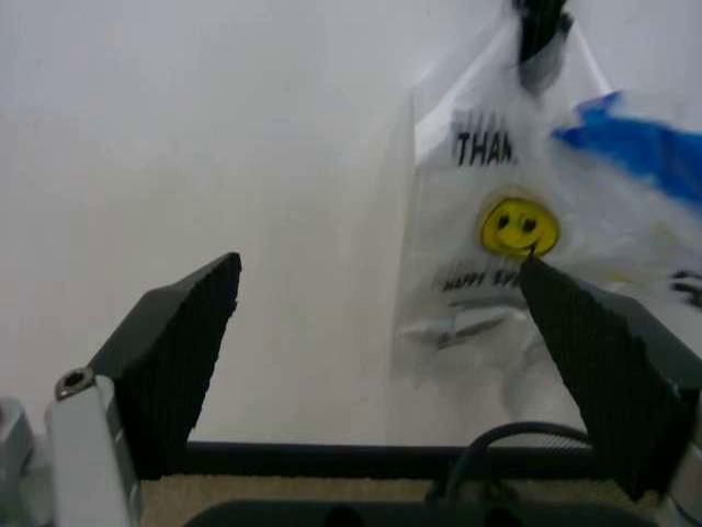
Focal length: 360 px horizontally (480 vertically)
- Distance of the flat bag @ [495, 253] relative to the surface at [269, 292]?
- 32.7 centimeters
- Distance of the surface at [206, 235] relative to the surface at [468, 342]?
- 39.0 centimeters
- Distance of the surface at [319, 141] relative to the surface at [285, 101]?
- 5.7 centimeters
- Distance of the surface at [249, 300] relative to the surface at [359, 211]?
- 19.1 centimeters
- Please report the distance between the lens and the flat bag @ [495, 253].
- 50.2 centimeters
